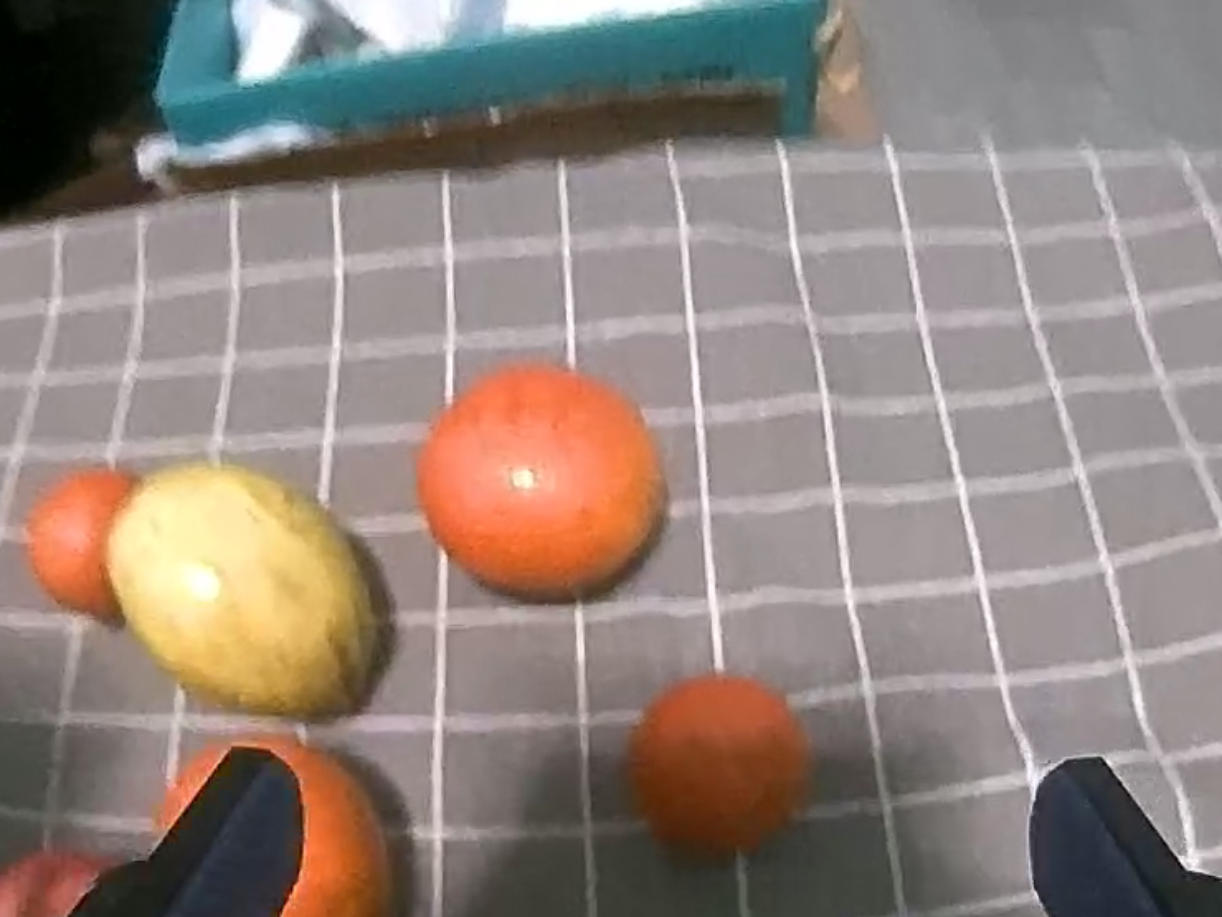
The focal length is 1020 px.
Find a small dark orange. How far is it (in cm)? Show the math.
Location: (717, 762)
Edge pixels: (643, 819), (791, 708)
Size in the image = √((791 - 643)² + (819 - 708)²) = 185 px
Physical size ≈ 4.5 cm
Depth = focal length × physical size / size in the image = 1020 × 4.5 / 185 = 24.8 cm
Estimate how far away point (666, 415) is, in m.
0.326
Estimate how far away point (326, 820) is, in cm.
21.3
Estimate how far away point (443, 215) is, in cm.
34.1
